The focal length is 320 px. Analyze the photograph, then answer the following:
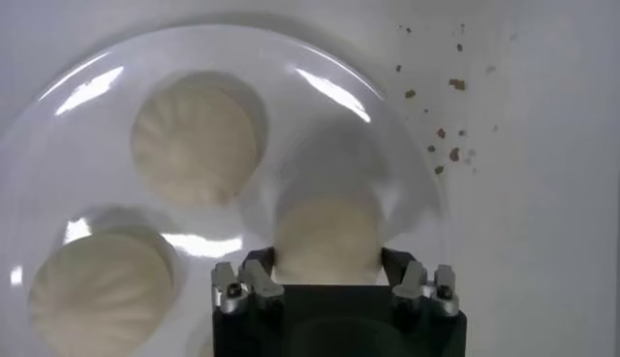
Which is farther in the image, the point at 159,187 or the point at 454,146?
the point at 454,146

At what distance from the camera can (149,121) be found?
216 millimetres

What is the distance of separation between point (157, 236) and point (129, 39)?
0.432 feet

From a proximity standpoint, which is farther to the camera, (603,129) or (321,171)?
(603,129)

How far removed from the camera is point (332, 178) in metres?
0.238

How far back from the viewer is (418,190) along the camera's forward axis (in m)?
0.241

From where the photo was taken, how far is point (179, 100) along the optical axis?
0.218 metres

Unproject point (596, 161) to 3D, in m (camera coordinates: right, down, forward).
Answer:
(0.235, -0.017, 0.265)

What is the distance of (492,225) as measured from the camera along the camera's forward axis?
0.840 ft

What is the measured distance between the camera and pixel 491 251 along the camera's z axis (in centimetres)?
25.6

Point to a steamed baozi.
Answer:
(326, 238)

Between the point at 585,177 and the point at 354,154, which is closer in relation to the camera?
the point at 354,154

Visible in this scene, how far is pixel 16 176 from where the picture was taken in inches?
7.99

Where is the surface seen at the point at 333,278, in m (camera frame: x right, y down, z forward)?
(0.014, 0.066, 0.220)

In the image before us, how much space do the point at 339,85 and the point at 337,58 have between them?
0.061ft

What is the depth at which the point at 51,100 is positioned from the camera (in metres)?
0.202

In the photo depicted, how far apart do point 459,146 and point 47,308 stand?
1.001 ft

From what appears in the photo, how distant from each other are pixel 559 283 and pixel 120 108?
36.2cm
